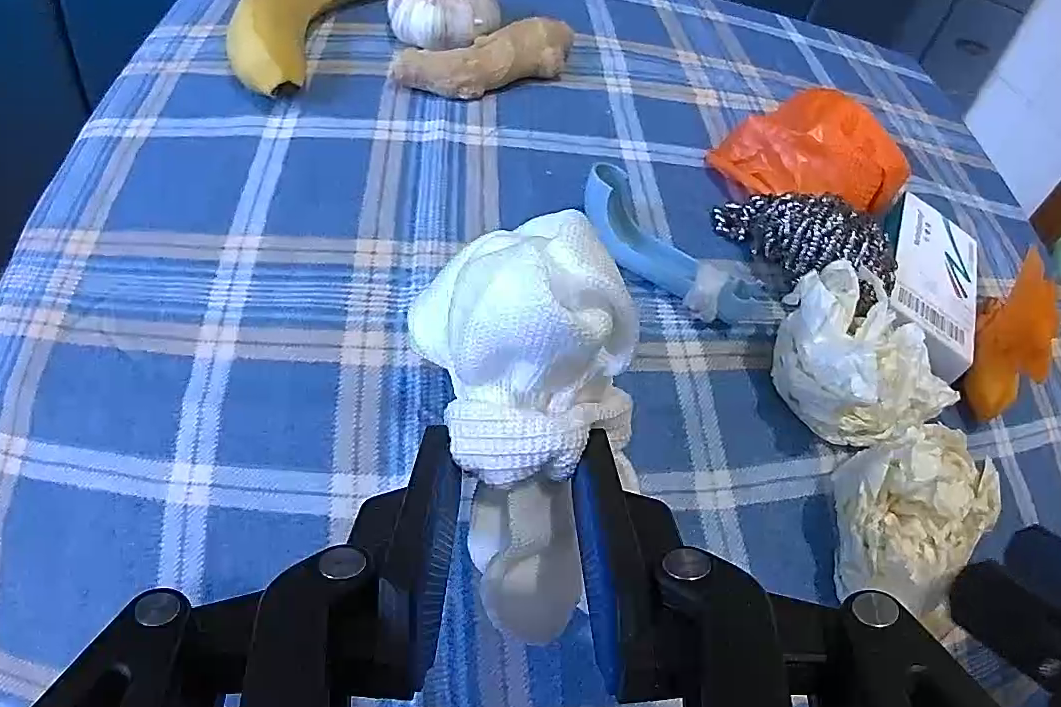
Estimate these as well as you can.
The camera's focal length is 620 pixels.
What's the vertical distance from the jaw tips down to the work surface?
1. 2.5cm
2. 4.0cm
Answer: 2
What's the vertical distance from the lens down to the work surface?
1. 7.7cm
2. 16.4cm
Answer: 2
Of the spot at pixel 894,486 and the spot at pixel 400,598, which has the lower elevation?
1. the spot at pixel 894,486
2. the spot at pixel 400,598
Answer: 1
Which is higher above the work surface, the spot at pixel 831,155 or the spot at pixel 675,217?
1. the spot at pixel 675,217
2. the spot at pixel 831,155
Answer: 2
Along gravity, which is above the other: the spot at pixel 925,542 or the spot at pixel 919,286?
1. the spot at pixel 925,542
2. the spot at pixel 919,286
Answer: 1
